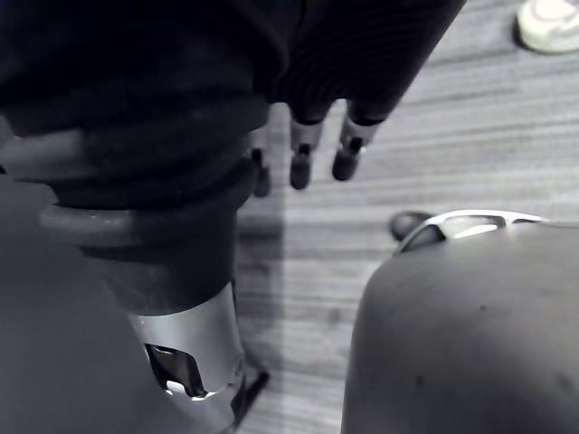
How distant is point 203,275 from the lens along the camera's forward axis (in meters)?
0.063

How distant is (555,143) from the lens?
0.462 meters

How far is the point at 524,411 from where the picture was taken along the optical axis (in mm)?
63

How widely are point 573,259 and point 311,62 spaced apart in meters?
0.121

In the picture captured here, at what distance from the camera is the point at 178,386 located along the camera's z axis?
7.4 cm

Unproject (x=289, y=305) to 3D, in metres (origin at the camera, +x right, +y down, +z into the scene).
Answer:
(0.018, 0.175, 0.621)

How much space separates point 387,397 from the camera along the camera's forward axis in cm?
5.9

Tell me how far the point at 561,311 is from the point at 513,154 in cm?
54.2

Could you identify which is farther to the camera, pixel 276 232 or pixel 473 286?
pixel 276 232

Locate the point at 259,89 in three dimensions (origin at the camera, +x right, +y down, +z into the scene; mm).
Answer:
(-5, -31, 60)

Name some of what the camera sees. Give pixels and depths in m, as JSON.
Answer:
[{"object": "grey plank floor", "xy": [470, 136], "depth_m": 0.501}]

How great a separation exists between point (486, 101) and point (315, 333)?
0.561 meters

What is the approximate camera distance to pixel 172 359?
0.069 meters

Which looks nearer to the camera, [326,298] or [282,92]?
[282,92]

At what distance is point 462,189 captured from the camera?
508 mm

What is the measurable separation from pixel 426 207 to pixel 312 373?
42.6 cm

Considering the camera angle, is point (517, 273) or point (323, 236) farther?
point (323, 236)

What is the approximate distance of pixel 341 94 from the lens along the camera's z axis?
0.089 meters
